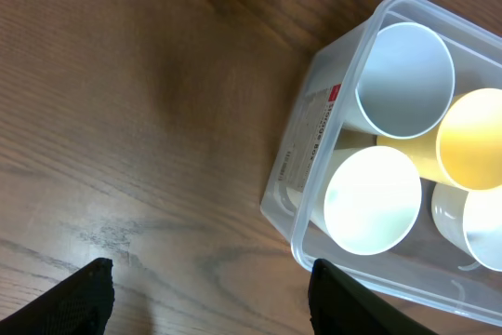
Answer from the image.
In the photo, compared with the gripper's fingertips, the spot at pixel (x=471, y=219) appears higher.
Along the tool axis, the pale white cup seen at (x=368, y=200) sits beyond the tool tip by 0.111 meters.
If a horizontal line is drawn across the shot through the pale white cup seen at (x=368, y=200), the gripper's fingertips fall below it.
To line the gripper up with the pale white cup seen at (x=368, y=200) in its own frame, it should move 0.115 meters to the right and 0.041 meters down.
